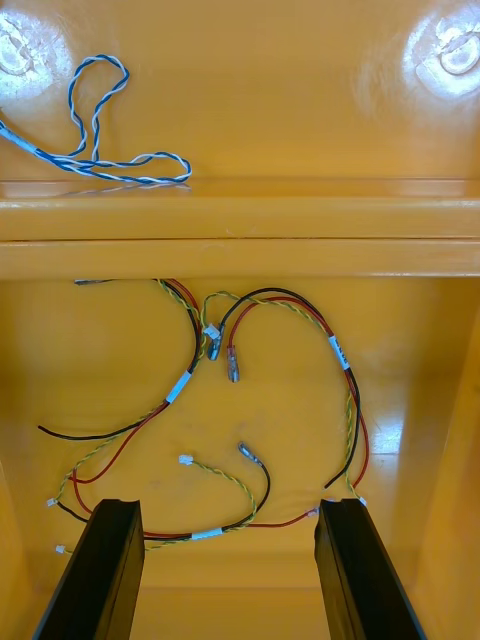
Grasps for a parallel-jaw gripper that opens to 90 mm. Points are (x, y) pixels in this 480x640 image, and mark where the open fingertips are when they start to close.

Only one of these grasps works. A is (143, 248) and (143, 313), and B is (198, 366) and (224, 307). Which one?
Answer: B

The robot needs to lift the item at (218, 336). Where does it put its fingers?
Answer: [[210, 367], [215, 309]]

